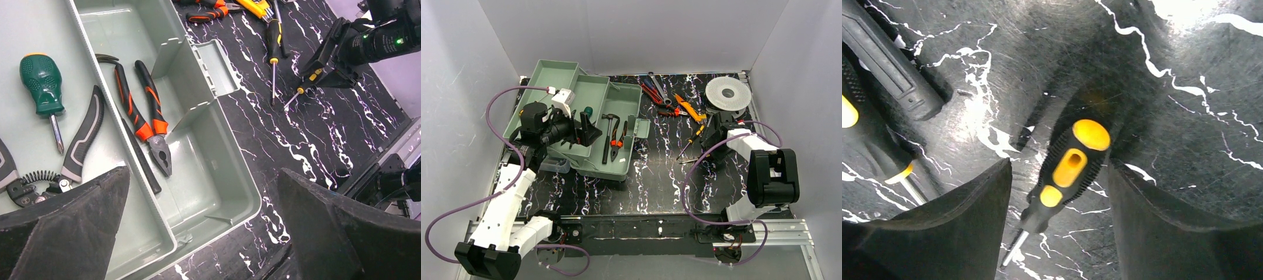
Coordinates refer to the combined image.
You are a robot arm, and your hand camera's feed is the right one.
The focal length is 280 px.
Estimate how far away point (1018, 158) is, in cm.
15.9
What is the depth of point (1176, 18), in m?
0.109
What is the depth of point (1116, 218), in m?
0.125
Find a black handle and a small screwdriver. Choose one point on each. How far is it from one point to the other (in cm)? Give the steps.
Black handle: pixel (866, 36), depth: about 12.0 cm
Small screwdriver: pixel (1068, 164), depth: about 12.3 cm
Gap in the image plane: about 10.4 cm
Depth gap = 12.3 - 12.0 = 0.3 cm
Total distance = sqrt(gap in the image plane^2 + depth gap^2) = sqrt(10.4^2 + 0.3^2) = 10.4 cm
